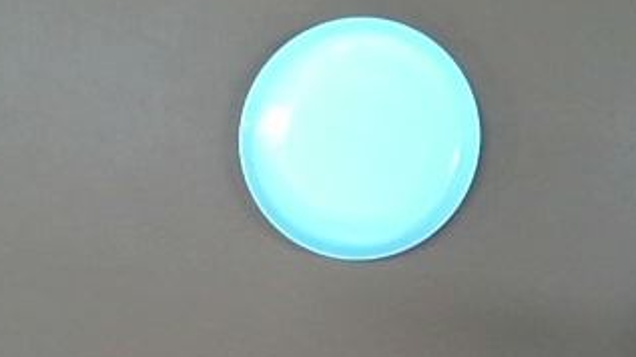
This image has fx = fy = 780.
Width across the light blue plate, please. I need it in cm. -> 18.7
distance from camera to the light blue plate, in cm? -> 61.1
